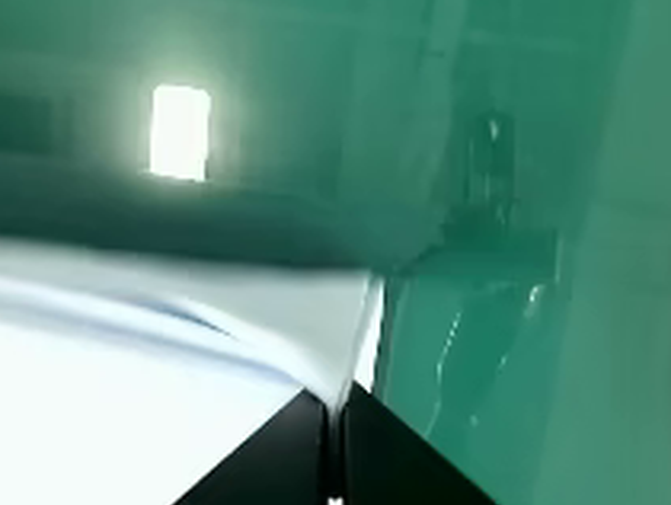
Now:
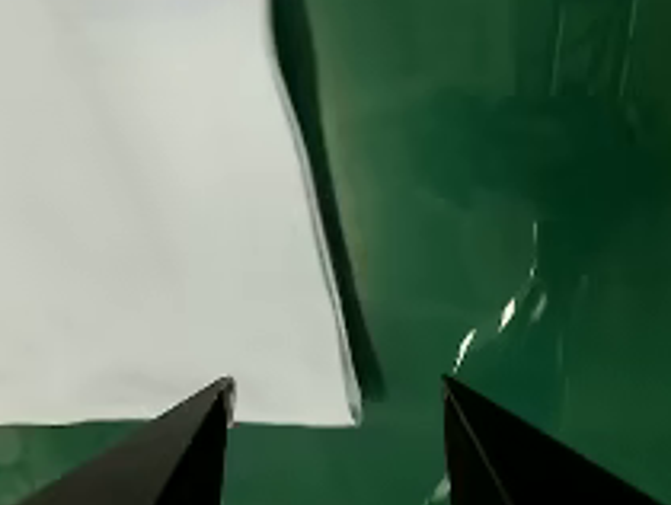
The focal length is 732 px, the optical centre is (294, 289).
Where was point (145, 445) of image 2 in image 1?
on the gripper
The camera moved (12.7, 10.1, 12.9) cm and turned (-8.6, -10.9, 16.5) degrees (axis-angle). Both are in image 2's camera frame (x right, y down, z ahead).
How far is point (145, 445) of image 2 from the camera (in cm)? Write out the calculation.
Same point in image 1: it moves with the camera, so can't triangulate
Depth ≈ 12.9 cm
